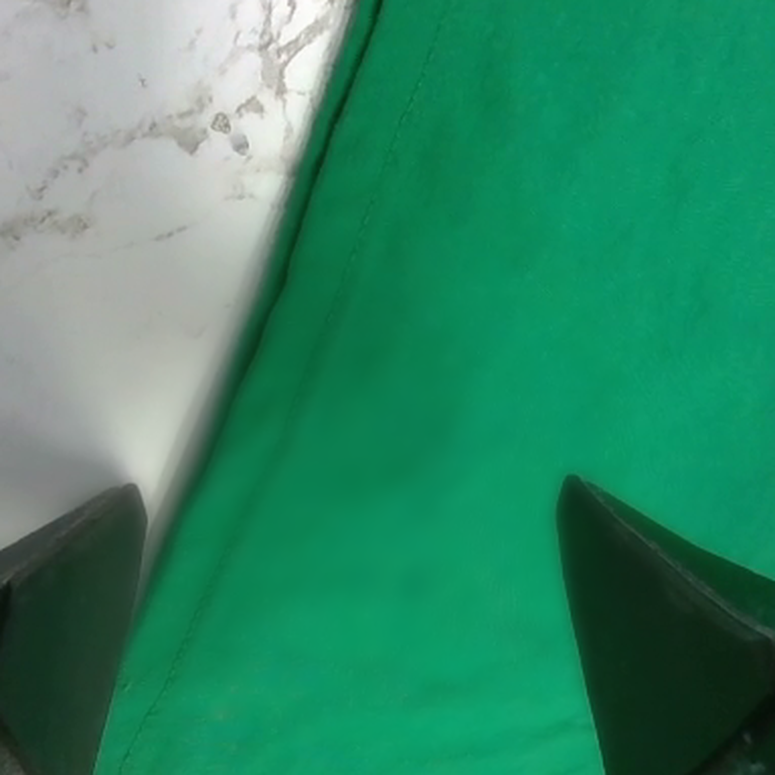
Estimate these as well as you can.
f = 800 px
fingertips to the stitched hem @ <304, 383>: 0.029 meters
